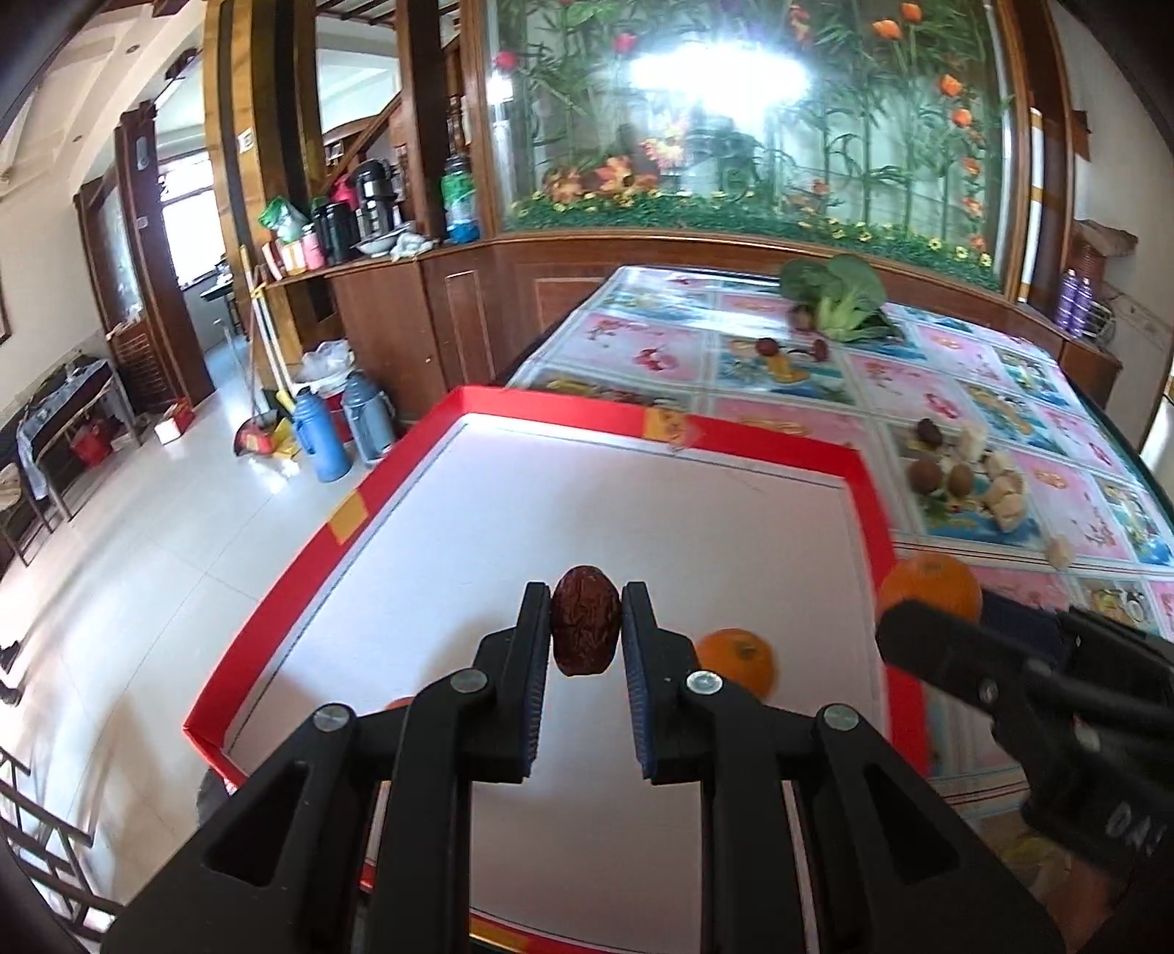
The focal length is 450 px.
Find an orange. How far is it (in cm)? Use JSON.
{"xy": [735, 659], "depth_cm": 13.6}
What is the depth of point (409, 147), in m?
1.111
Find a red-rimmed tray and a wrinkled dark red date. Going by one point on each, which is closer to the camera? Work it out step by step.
Red-rimmed tray: pixel (660, 426), depth ≈ 26.4 cm
Wrinkled dark red date: pixel (585, 628), depth ≈ 11.2 cm
Comparison: 11.2 < 26.4
Closer: wrinkled dark red date
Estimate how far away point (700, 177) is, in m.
1.095
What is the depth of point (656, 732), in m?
0.069
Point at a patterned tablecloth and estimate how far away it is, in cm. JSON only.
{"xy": [953, 412], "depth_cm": 31.8}
